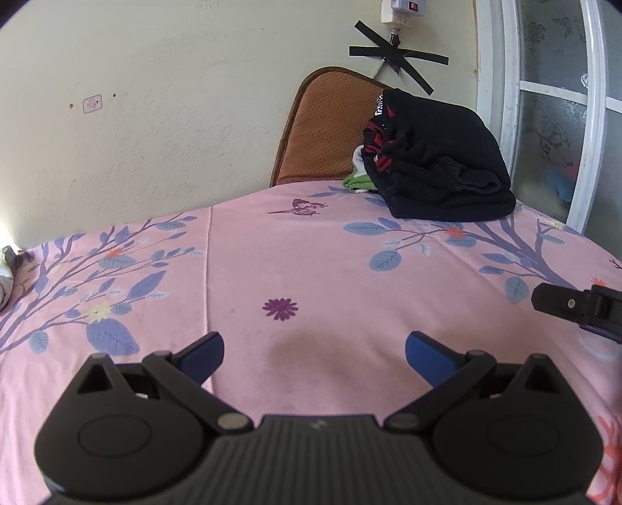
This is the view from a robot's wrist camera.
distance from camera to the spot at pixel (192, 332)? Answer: 198 millimeters
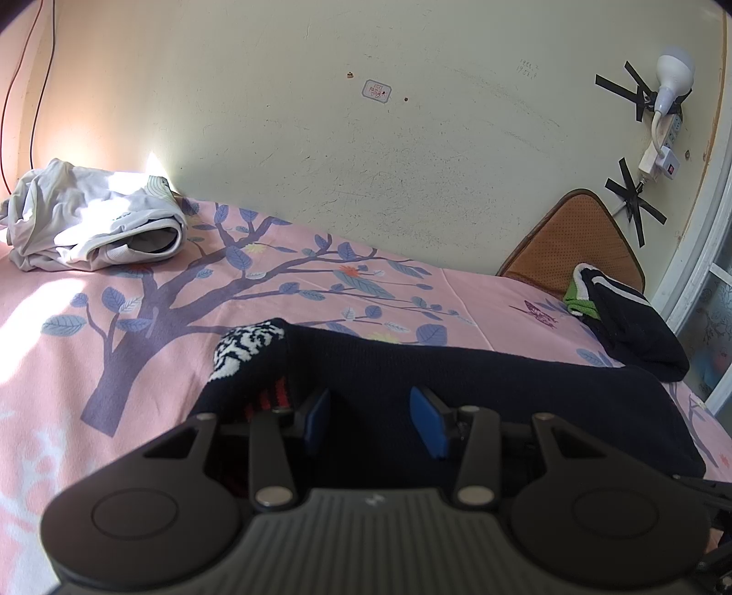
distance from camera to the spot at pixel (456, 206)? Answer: 467 millimeters
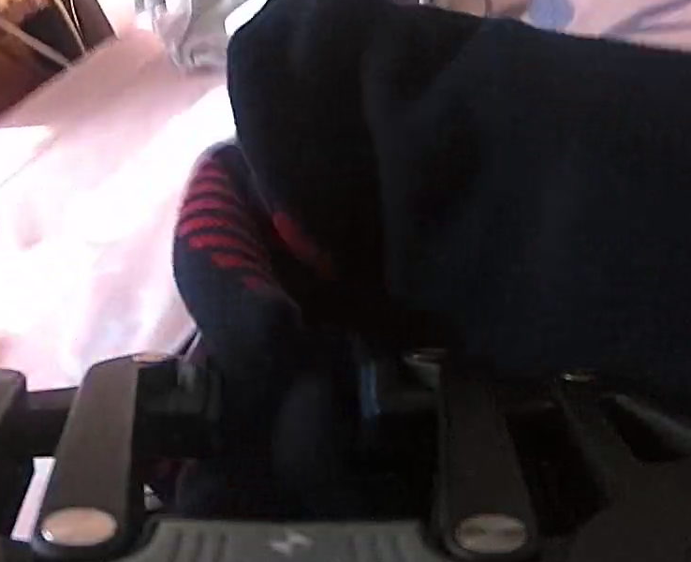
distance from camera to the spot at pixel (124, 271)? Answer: 308 millimeters
